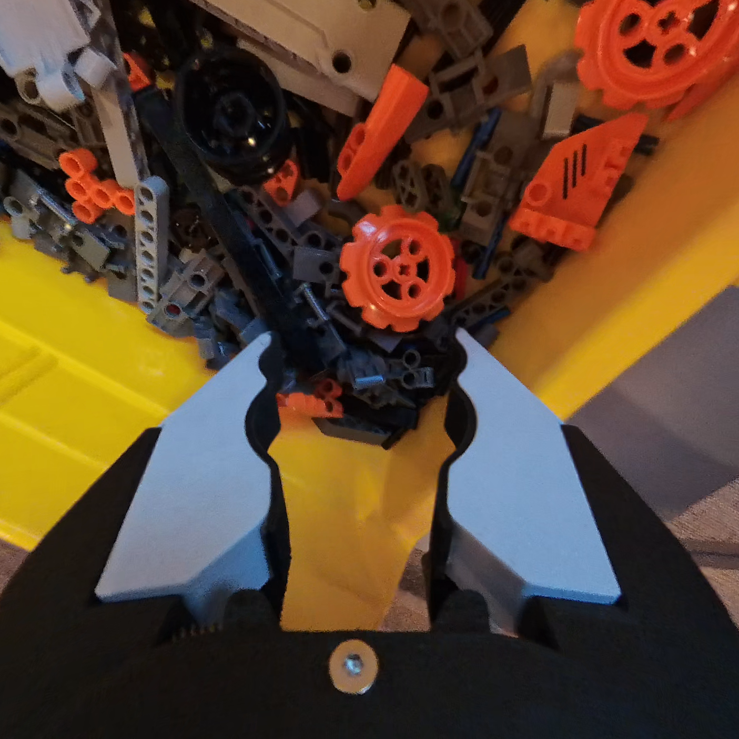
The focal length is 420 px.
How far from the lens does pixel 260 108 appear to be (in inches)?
5.05

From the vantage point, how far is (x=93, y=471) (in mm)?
126

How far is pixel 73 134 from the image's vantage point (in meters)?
0.140

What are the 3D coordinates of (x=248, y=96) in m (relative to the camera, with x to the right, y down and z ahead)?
(-0.036, -0.082, 0.126)

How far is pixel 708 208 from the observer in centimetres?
10.2

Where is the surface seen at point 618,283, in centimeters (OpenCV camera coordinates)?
(6.8, -2.4, 11.7)

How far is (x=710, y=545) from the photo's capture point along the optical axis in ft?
3.826

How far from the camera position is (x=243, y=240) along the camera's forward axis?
0.458 ft

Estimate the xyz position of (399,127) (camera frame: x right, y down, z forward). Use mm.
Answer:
(8, -71, 124)

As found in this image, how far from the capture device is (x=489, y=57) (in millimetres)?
118

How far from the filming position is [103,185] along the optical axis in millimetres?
141

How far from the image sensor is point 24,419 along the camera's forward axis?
0.125m
